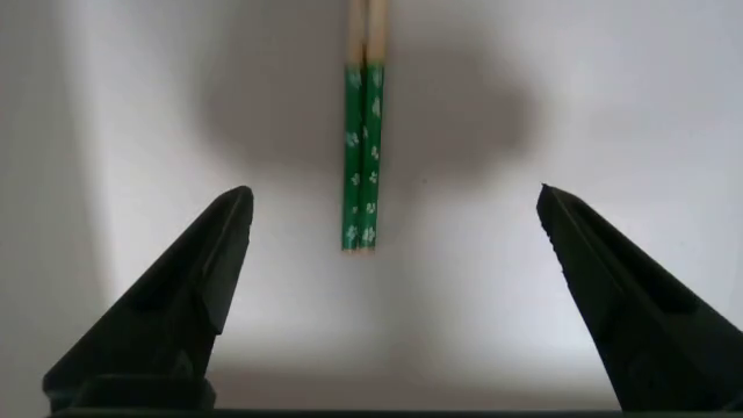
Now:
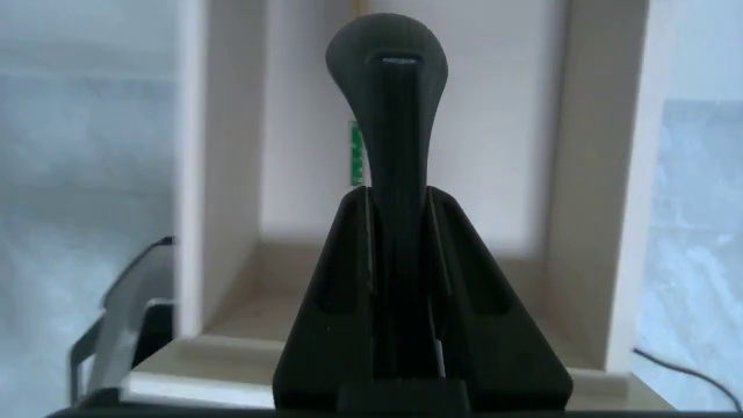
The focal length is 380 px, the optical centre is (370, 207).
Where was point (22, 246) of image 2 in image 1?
out of view
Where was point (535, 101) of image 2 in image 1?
out of view
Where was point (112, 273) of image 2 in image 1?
out of view
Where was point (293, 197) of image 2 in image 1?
hidden
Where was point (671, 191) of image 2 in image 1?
out of view
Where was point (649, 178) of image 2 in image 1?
out of view
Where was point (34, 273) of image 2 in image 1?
out of view
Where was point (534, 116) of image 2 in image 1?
out of view
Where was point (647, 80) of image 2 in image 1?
out of view
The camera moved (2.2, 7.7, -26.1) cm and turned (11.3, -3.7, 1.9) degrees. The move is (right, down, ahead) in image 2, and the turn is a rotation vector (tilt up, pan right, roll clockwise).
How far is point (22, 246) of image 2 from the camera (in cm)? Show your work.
Match in image 1: out of view, so can't triangulate
Depth ≈ 86.8 cm
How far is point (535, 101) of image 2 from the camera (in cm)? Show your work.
Match in image 1: out of view, so can't triangulate
Depth ≈ 39.8 cm
